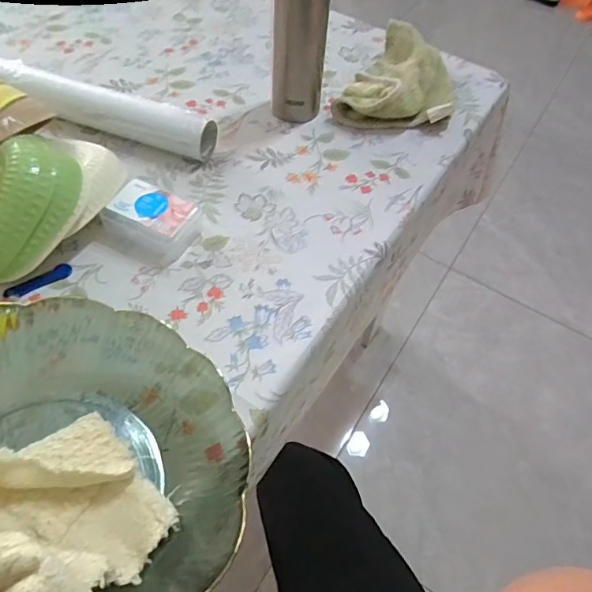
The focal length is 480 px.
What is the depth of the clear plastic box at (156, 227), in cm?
48.9
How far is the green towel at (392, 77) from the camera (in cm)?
65.1
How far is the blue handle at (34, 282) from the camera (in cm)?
45.6
